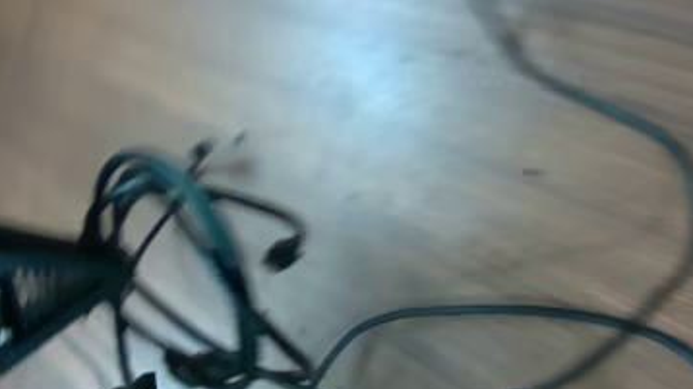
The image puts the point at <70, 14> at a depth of 62 cm.
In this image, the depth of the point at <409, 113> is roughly 42 cm.
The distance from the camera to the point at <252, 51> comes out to 49 cm.
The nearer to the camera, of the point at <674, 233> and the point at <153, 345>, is the point at <674, 233>.
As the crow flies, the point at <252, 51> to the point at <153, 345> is 26 cm.
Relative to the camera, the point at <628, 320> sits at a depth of 35 cm.
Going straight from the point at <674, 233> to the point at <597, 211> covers 4 cm.
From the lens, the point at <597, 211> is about 36 cm away.
